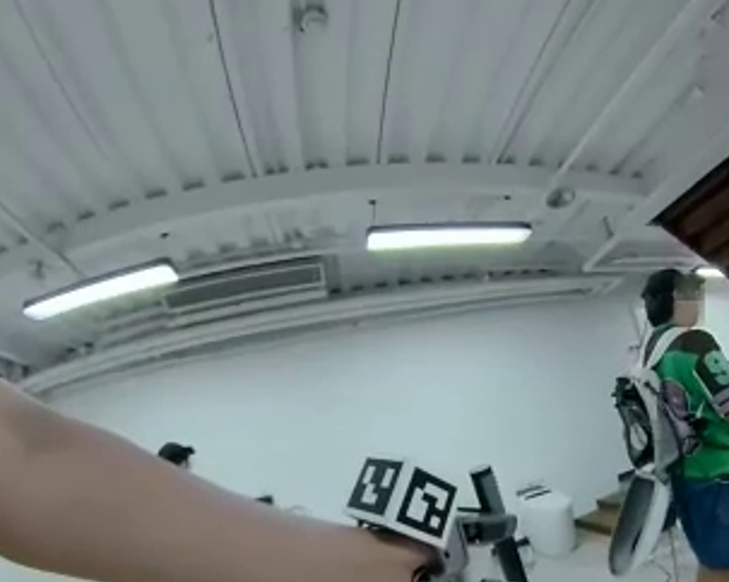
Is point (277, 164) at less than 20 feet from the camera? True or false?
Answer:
True
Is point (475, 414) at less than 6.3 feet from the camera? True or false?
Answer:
False
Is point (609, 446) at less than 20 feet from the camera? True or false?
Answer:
True
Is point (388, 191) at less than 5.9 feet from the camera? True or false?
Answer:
False
